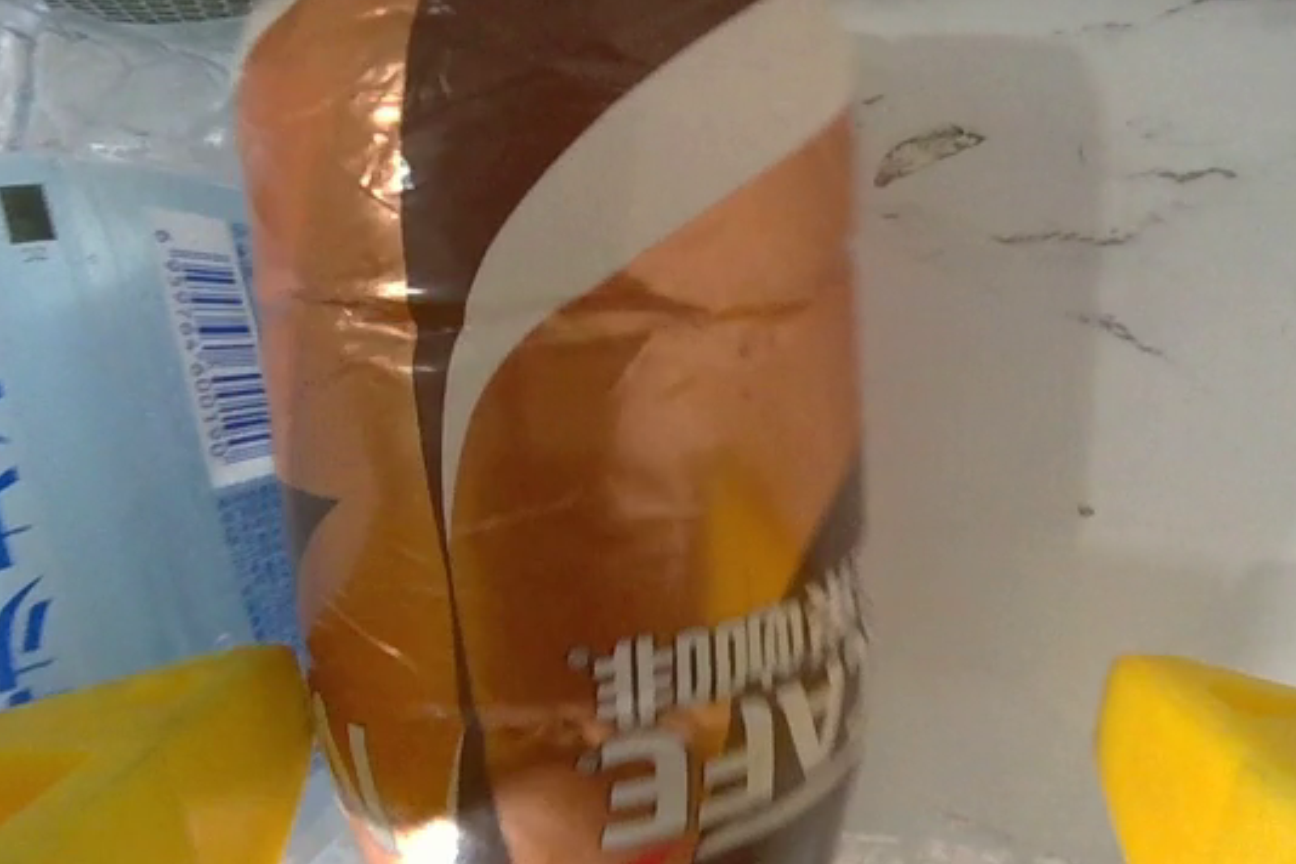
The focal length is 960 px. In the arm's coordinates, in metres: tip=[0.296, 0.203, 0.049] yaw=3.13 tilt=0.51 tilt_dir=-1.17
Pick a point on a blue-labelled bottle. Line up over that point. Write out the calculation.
Blue-labelled bottle: pixel (44, 423)
Going straight down, the gripper lands at: (704, 701)
Error right in the image ≈ -0.066 m
Error up in the image ≈ 0.027 m
Image right, in the arm's axes = (cos(yaw), sin(yaw)) = (cos(3.13), sin(3.13)) = (-1.000, 0.012)
Image up, in the arm's axes = (-sin(yaw), cos(yaw)) = (-0.012, -1.000)
Move = error right × image right + error up × image up = -0.066 × (-1.000, 0.012) + 0.027 × (-0.012, -1.000) = (0.066, -0.028) m
Goal = tip + move = (0.296, 0.203) + (0.066, -0.028) = (0.362, 0.175) m
Length of the move = √(0.066² + (-0.028)²) = 0.072 m
Lined up before moving (within 0.02 m)? 0.072 ≥ 0.02, so no
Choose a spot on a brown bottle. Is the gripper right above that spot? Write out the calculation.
Brown bottle: pixel (578, 423)
Going straight down, the gripper lands at: (704, 701)
Error right in the image ≈ -0.004 m
Error up in the image ≈ 0.029 m
Image right, in the arm's axes = (cos(yaw), sin(yaw)) = (cos(3.13), sin(3.13)) = (-1.000, 0.012)
Image up, in the arm's axes = (-sin(yaw), cos(yaw)) = (-0.012, -1.000)
Move = error right × image right + error up × image up = -0.004 × (-1.000, 0.012) + 0.029 × (-0.012, -1.000) = (0.004, -0.029) m
Goal = tip + move = (0.296, 0.203) + (0.004, -0.029) = (0.300, 0.174) m
Length of the move = √(0.004² + (-0.029)²) = 0.029 m
Lined up (within 0.02 m)? 0.029 ≥ 0.02, so no
